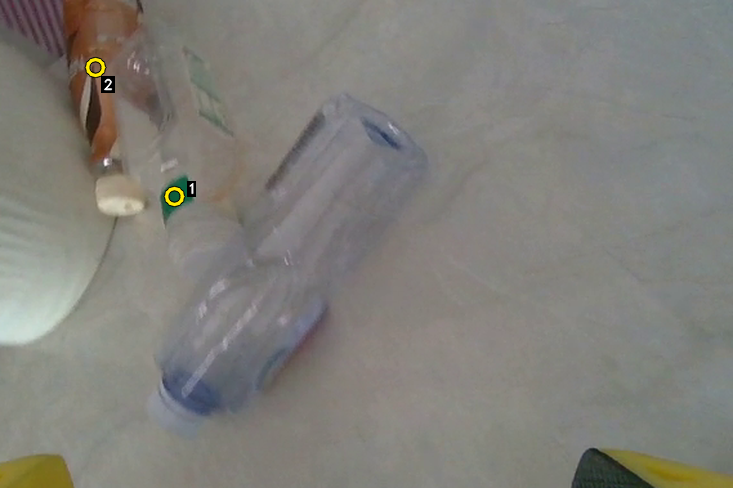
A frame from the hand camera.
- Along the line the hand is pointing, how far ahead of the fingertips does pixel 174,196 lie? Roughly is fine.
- Approx. 20 cm.
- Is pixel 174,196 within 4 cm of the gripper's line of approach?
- Nope.
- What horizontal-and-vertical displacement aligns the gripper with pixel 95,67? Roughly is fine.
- It needs 15 cm left and 6 cm up.
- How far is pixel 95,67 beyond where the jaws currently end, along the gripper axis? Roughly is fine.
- Still 30 cm.
